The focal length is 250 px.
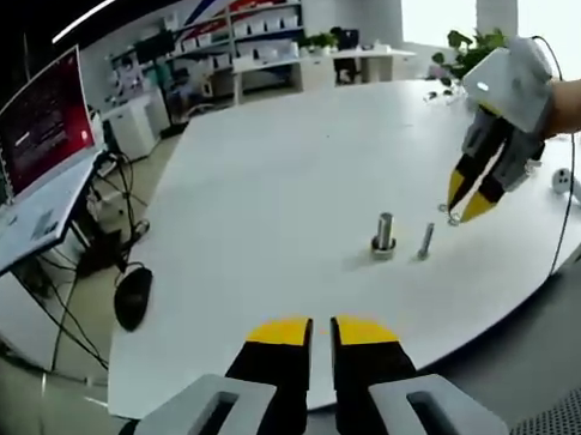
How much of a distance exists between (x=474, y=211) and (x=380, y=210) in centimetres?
20.0

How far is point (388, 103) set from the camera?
84.2 cm

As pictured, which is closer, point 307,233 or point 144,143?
point 307,233

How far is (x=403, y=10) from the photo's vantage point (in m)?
2.85

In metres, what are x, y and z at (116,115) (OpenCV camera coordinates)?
(-2.438, -1.331, 2.689)

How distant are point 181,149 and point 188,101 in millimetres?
3975

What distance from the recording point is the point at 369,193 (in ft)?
1.48

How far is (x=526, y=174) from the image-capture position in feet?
0.53

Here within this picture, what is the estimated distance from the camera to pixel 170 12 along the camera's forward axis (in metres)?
3.73

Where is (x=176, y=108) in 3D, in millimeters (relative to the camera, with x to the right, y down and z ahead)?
(-2051, -1866, 3865)

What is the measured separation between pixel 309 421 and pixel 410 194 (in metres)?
0.40

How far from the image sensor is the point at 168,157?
290.1 cm

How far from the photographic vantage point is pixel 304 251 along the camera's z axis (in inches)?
14.73

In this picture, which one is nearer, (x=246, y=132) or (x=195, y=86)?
(x=246, y=132)

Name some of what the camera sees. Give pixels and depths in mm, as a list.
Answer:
- black mouse (134, 296): 324 mm
- white bench (265, 188): 517 mm
- threaded stud (383, 236): 315 mm

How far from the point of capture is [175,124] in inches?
143.38

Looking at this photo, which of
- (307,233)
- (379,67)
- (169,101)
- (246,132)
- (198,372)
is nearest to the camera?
(198,372)

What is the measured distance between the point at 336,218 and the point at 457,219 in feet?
0.69
